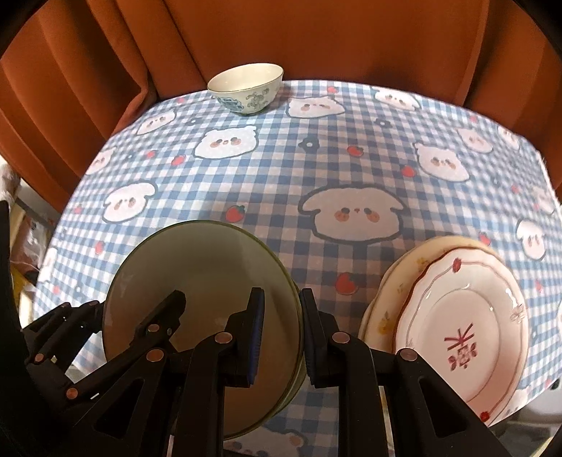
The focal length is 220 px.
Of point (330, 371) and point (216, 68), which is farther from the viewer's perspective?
point (216, 68)

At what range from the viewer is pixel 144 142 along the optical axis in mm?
364

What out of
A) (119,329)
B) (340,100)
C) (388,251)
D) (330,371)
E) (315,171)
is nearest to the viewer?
(330,371)

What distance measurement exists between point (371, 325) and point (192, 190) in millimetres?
260

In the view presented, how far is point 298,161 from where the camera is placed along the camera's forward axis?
28.2cm

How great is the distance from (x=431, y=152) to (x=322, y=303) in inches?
11.43

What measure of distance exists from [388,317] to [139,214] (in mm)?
321

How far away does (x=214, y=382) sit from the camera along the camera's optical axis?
0.169ft

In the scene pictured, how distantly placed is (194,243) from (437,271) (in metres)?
0.185

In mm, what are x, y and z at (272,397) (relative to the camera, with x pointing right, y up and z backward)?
(-4, -82, -85)

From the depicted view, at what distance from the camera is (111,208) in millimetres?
287

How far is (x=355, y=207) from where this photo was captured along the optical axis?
0.790 ft

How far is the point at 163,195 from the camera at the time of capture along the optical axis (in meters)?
0.282

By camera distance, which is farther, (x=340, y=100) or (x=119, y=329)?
(x=340, y=100)

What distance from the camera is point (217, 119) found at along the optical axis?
35.9cm

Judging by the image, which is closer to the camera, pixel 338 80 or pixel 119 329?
pixel 119 329

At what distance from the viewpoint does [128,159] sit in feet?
1.132

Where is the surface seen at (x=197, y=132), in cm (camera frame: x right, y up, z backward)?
(-14.6, 17.0, -34.6)

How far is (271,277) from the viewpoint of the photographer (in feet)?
0.382

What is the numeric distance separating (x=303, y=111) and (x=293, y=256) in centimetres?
26.0

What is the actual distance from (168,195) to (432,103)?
53.1cm

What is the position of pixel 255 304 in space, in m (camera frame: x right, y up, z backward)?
(-0.012, -0.034, -0.095)

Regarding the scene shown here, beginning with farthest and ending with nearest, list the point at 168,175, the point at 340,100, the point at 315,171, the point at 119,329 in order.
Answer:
the point at 340,100 > the point at 168,175 > the point at 315,171 > the point at 119,329
